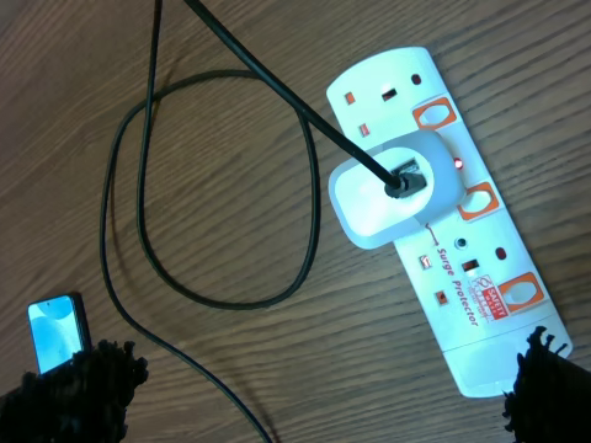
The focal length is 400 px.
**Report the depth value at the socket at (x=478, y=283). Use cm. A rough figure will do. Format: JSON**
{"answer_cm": 21}

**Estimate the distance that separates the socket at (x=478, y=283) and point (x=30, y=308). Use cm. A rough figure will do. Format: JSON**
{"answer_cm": 43}

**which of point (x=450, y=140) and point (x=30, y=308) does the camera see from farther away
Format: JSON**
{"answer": "point (x=30, y=308)"}

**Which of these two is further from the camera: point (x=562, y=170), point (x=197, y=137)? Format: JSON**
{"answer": "point (x=197, y=137)"}

